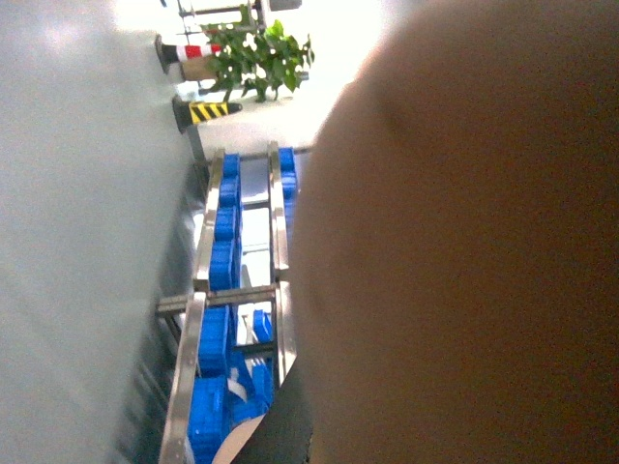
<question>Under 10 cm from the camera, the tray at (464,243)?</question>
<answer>Yes.</answer>
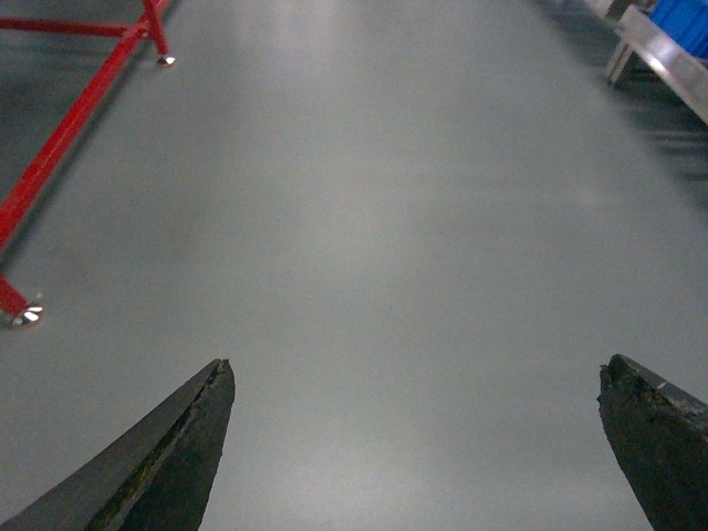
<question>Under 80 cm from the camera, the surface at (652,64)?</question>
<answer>No.</answer>
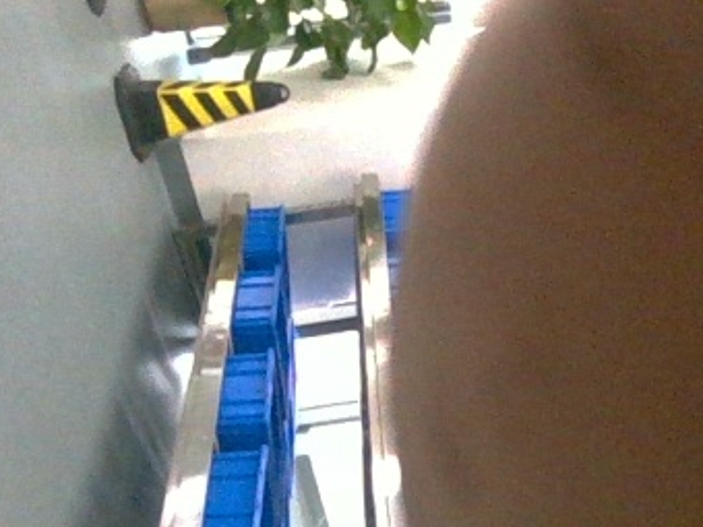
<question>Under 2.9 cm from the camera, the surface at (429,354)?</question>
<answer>No.</answer>
